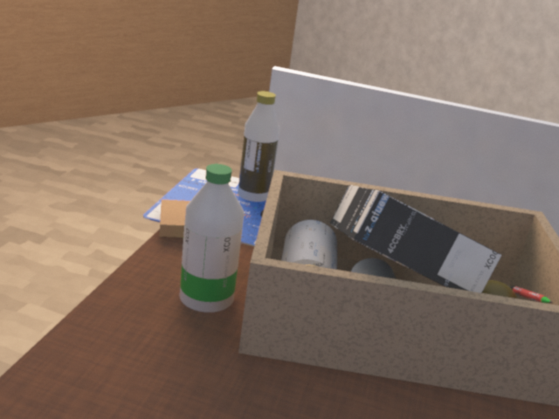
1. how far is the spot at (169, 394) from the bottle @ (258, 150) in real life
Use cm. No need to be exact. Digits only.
49
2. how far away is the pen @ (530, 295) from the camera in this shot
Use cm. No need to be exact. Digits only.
74
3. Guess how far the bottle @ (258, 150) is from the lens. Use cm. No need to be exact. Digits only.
102
